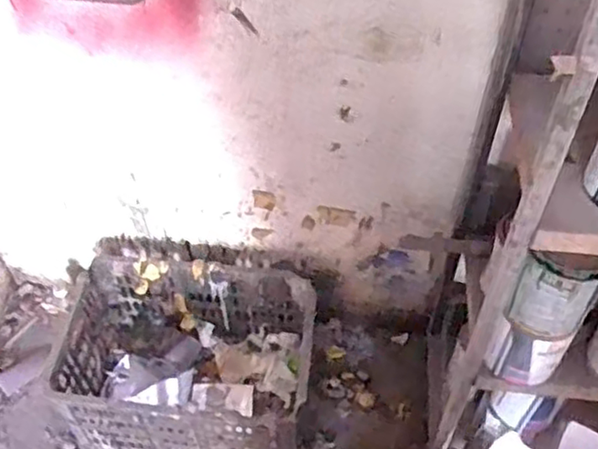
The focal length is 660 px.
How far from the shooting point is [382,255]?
1.394 meters

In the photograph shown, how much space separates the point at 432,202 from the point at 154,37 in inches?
22.71

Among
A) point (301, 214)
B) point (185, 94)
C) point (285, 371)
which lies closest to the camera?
point (185, 94)

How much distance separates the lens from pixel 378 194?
125.9 centimetres

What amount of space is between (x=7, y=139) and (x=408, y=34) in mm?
926

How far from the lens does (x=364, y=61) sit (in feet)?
3.332

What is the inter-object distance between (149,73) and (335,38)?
33.1cm

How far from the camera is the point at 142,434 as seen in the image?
1.278m

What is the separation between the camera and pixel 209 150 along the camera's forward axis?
4.058 feet

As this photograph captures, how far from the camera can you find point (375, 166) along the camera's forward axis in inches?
47.24

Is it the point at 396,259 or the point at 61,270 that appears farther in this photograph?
the point at 61,270

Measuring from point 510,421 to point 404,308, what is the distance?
42.1cm

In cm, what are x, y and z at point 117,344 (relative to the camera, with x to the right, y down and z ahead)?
(-43.2, 28.3, 153.3)

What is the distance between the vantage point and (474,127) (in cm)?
109.3

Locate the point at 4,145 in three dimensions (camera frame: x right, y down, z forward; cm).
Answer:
(-65.1, -17.2, 143.2)

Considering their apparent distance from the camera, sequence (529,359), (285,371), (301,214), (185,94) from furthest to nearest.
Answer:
(285,371), (301,214), (185,94), (529,359)

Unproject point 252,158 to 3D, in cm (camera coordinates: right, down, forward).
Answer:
(-8.9, -12.0, 122.2)

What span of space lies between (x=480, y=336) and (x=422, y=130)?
0.368 metres

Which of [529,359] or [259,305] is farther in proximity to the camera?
[259,305]

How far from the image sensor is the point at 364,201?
1.279 meters

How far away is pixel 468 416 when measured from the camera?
1.357 meters

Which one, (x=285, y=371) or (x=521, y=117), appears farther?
(x=285, y=371)

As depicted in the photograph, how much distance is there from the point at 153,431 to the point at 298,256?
474 mm
